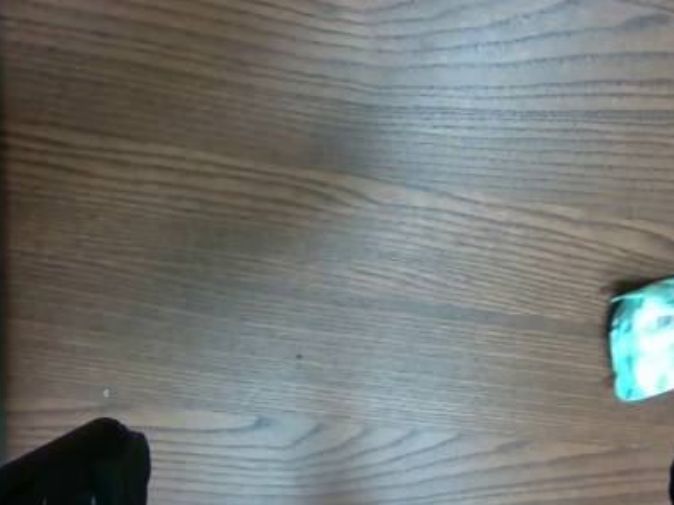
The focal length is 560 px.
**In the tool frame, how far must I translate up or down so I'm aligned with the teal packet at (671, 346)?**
down: 14.1 centimeters

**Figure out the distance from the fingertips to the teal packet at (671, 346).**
32.2 centimeters

